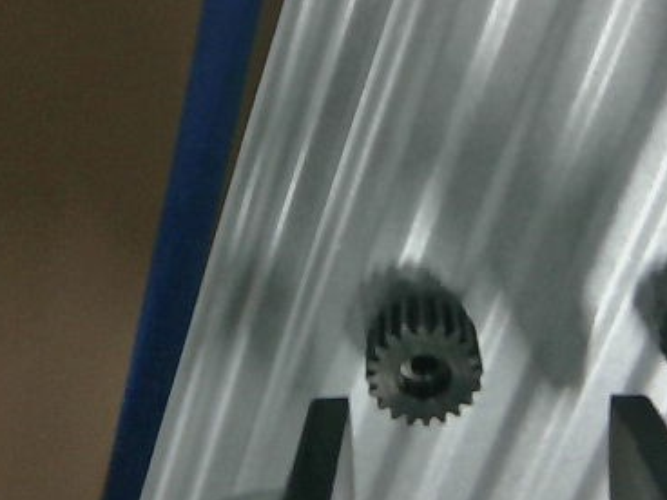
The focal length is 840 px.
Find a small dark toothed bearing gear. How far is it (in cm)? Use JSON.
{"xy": [423, 359], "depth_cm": 15.9}
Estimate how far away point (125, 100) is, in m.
0.154
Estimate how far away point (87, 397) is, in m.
0.171
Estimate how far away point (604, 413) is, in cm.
17.0
